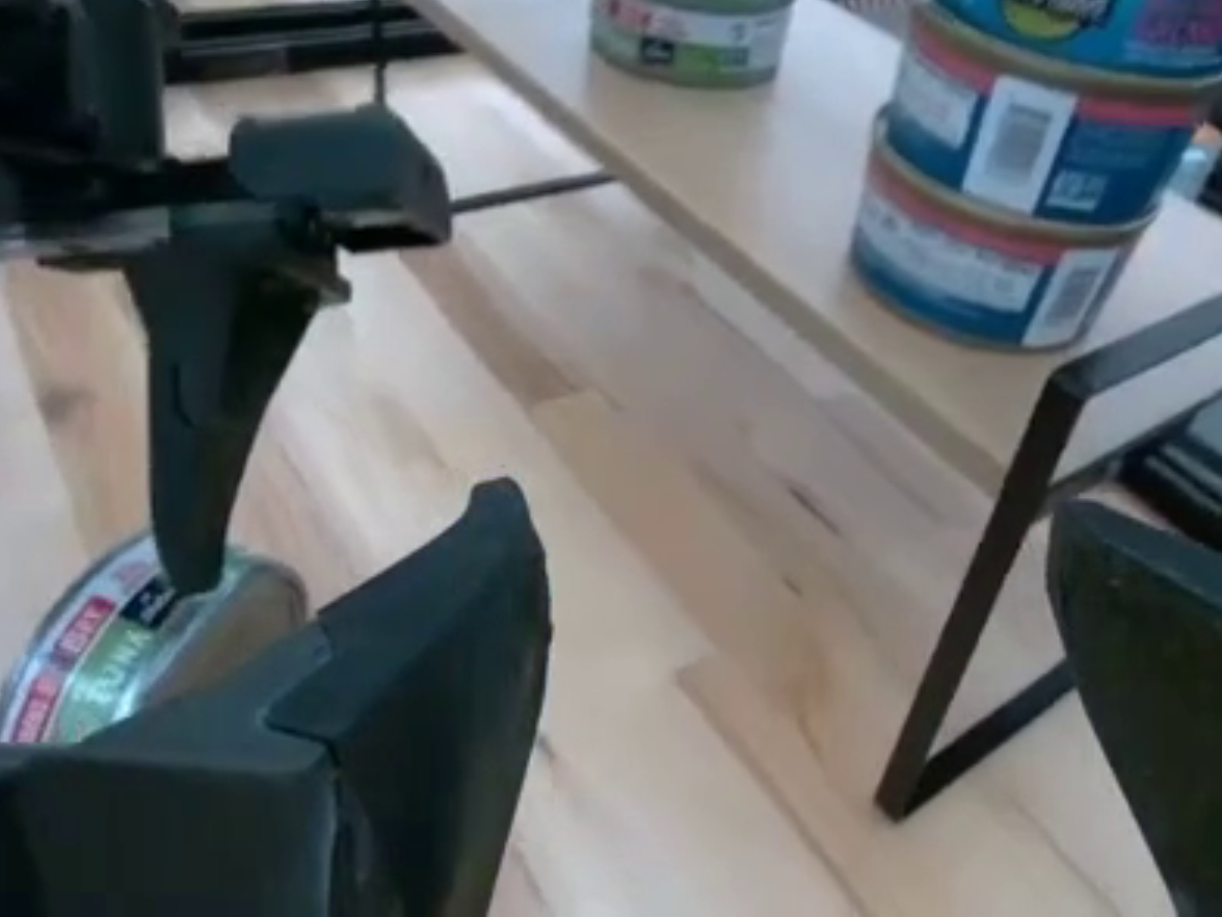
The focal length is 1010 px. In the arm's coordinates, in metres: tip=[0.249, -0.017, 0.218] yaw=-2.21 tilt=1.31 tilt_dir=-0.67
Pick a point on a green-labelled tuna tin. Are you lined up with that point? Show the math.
Green-labelled tuna tin: at (132, 647)
Spot straight below the gripper: below the picture
Error right in the picture ≈ -0.139 m
Error up in the picture ≈ 0.081 m
Picture right, in the arm's axes = (cos(yaw), sin(yaw)) = (cos(-2.21), sin(-2.21)) = (-0.597, -0.803)
Picture up, in the arm's axes = (-sin(yaw), cos(yaw)) = (0.803, -0.597)
Move = error right · picture right + error up · picture up = -0.139 · (-0.597, -0.803) + 0.081 · (0.803, -0.597) = (0.148, 0.063) m
Goal = tip + move = (0.249, -0.017) + (0.148, 0.063) = (0.397, 0.046) m
Distance to move = √(0.148² + 0.063²) = 0.161 m
Lined up (within 0.02 m)? 0.161 ≥ 0.02, so no
